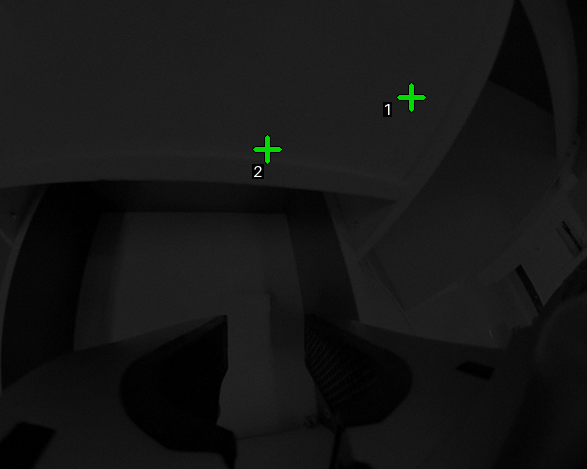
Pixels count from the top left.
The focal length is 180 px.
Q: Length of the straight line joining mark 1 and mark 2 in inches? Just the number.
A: 3.3
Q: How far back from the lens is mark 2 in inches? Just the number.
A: 3.4
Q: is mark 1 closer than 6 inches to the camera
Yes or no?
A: yes
